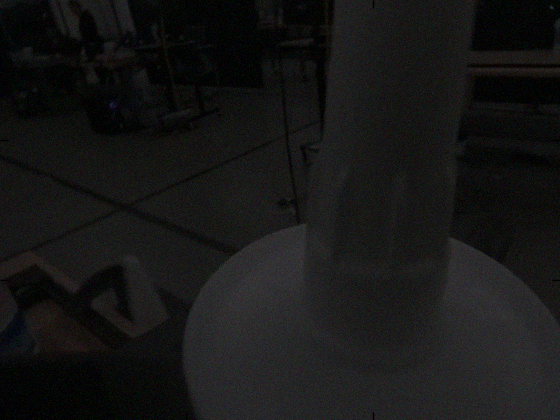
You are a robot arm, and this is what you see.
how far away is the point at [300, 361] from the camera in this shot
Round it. Approx. 7 cm.
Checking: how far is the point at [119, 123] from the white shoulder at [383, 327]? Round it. Approx. 527 cm.
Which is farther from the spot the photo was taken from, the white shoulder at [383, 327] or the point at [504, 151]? The point at [504, 151].
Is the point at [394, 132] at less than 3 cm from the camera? No.
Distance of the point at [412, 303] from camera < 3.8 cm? No.
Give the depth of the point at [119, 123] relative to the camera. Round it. Approx. 482 cm.
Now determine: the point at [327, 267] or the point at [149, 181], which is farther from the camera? The point at [149, 181].
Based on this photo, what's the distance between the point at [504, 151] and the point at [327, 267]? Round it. Approx. 273 cm.
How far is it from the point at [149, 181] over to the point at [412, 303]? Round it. Approx. 345 cm.
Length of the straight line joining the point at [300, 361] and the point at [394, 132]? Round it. Approx. 4 cm.
